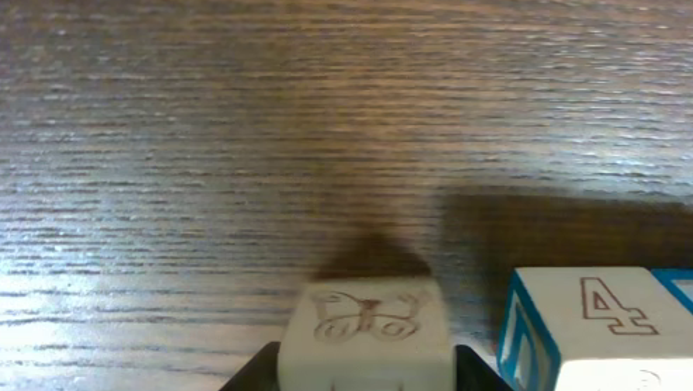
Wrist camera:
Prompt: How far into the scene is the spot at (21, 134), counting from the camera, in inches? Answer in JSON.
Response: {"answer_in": 3.7}

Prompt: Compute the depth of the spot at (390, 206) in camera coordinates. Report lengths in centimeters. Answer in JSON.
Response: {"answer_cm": 9.8}

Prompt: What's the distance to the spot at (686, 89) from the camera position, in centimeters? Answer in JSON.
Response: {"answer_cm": 8.6}

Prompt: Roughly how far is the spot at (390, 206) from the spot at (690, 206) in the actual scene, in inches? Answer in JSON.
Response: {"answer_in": 2.6}

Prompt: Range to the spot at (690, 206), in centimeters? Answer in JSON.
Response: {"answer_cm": 9.6}

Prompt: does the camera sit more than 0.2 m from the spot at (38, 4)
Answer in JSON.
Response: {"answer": false}

